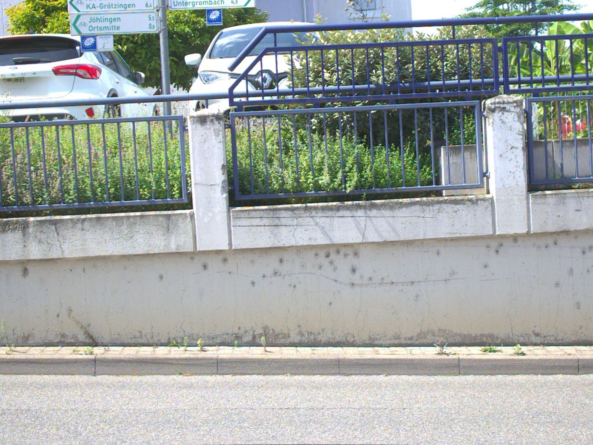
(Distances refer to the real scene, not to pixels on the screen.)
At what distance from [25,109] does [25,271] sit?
55.7 inches

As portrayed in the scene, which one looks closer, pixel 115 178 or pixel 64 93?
pixel 115 178

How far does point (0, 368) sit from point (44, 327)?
63cm

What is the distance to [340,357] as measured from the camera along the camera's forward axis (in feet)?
34.8

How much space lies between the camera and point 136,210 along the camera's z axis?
36.1ft

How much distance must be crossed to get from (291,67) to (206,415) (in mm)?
5358

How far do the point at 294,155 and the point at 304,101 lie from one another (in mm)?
1111

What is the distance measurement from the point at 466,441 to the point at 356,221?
3.29m

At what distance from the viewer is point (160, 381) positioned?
10.2 m

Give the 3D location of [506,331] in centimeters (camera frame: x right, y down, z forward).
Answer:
(182, 93, 1099)

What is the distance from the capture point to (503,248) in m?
10.9

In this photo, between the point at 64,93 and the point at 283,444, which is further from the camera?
the point at 64,93

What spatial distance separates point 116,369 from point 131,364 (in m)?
0.13

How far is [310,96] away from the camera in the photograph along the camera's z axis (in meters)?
11.1

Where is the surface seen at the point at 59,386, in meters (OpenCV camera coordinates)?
(-1.88, 1.29, 10.06)

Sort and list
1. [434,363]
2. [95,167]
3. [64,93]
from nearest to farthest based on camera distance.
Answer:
[434,363], [95,167], [64,93]

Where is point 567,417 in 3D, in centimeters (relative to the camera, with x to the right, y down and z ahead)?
(186, 133, 871)

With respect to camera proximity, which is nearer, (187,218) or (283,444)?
(283,444)

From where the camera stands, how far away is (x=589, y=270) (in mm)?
10996

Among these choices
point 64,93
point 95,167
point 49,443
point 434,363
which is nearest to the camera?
point 49,443

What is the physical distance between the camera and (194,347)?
10872 millimetres

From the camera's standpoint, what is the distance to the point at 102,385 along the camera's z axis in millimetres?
10091

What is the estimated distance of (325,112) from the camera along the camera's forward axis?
1084 cm
